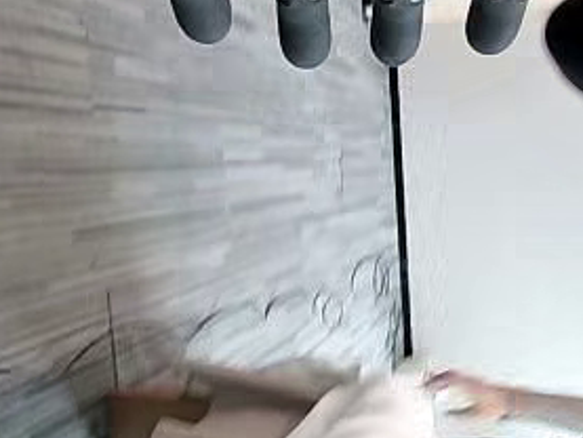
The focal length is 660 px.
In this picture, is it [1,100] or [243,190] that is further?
[243,190]

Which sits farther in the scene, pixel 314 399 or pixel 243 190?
pixel 243 190

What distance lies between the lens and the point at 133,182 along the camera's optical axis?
120.1 centimetres

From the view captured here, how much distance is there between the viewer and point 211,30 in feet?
0.572

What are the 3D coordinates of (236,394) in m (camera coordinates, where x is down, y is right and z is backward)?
(0.250, -0.074, -0.973)

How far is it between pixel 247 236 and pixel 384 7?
1401mm

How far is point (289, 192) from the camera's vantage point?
1.787m

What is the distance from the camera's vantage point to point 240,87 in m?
1.567

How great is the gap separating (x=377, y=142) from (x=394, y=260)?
49.0cm

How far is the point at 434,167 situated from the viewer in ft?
8.776

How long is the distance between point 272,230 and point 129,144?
0.563 meters

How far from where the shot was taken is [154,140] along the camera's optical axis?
1257 mm

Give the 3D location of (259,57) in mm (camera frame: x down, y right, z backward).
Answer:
(-404, -76, -1668)

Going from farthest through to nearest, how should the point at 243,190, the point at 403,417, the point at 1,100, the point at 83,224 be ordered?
the point at 243,190 > the point at 83,224 > the point at 1,100 > the point at 403,417

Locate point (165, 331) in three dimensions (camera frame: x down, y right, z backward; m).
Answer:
(0.204, -0.224, -1.264)

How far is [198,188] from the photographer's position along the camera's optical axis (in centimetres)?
138.5

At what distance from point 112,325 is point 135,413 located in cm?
15.1

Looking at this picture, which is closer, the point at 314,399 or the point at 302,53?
the point at 302,53

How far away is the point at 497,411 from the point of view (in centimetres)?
97.3

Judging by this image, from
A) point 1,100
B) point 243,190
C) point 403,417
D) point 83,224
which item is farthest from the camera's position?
point 243,190

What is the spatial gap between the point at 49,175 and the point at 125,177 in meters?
0.170

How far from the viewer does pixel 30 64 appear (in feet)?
3.303

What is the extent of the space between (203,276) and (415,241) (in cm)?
150.7
